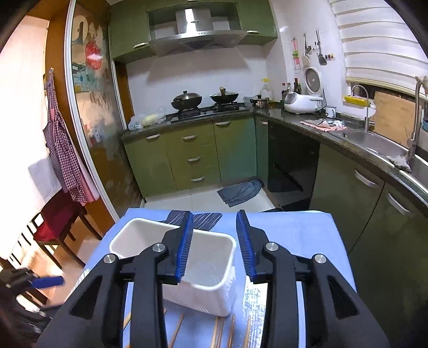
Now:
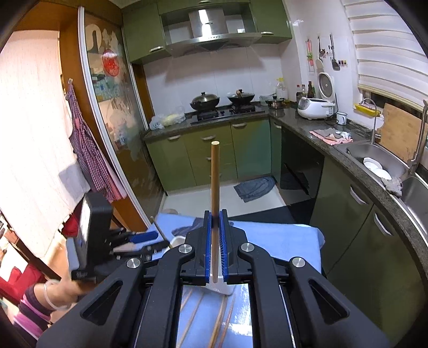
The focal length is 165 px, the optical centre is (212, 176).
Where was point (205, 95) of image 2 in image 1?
[187, 94]
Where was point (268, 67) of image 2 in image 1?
[253, 68]
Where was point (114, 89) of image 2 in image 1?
[94, 82]
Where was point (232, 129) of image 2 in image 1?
[215, 128]
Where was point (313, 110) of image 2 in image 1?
[301, 103]
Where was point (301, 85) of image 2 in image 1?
[287, 83]
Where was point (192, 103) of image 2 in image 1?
[173, 102]
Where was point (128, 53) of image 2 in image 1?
[112, 50]
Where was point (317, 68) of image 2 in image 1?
[303, 65]
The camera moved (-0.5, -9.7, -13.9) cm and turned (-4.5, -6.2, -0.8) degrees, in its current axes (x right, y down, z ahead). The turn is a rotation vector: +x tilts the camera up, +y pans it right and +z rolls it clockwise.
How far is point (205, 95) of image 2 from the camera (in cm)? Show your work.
Match in image 1: (187, 94)
Lens distortion: too large to triangulate
Estimated depth ≈ 158.6 cm
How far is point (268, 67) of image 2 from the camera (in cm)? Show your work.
Match in image 1: (253, 68)
Lens distortion: too large to triangulate
Estimated depth ≈ 167.8 cm
